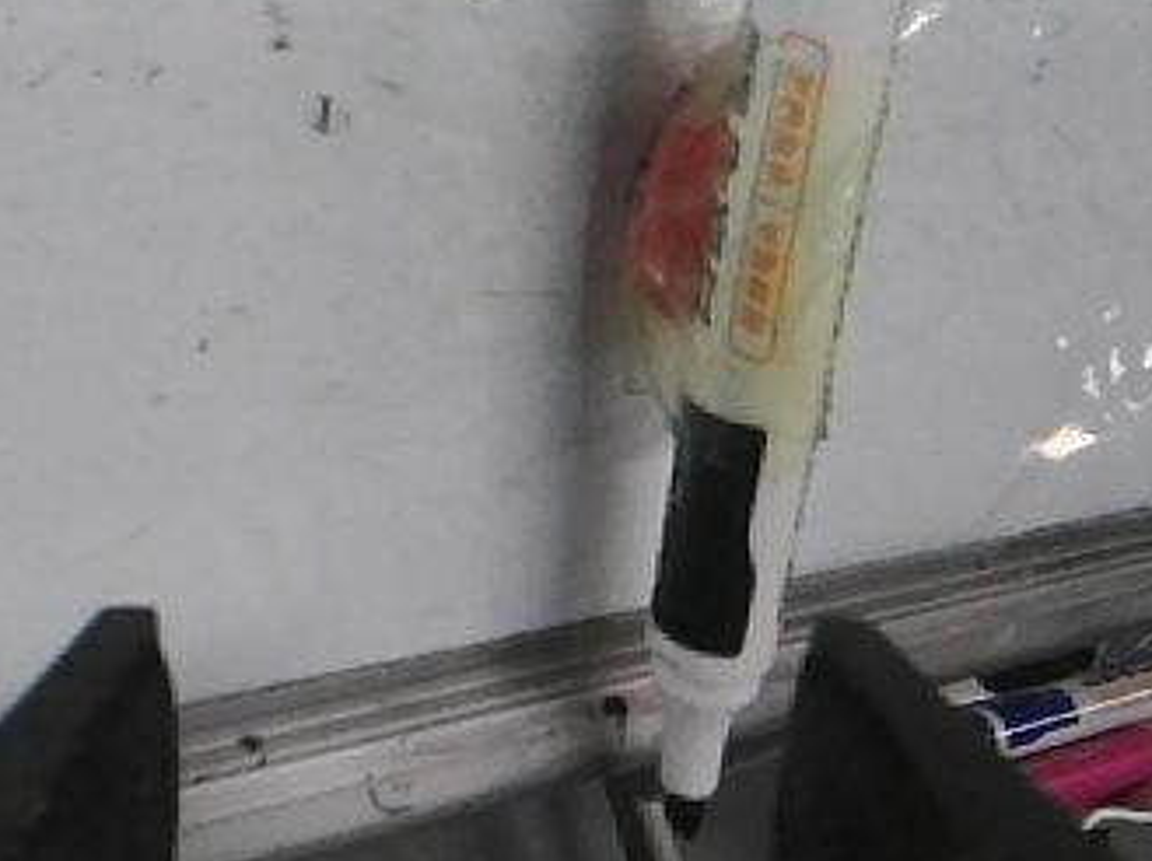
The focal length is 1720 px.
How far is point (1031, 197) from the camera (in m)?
0.227
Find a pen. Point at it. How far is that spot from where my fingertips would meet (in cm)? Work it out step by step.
Where the fingertips would meet: pixel (490, 736), depth ≈ 11.6 cm
Pen: pixel (747, 218), depth ≈ 17.2 cm
Forward = object depth − fingertip depth = 17.2 − 11.6 = 5.6 cm
Right of the fingertips ≈ 2.6 cm
Down from the fingertips ≈ -3.6 cm
Straight-line distance = √(forward² + right² + down²) = √(5.6² + 2.6² + (-3.6)²) = 7.1 cm
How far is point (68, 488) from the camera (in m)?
0.164
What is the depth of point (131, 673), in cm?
10.0
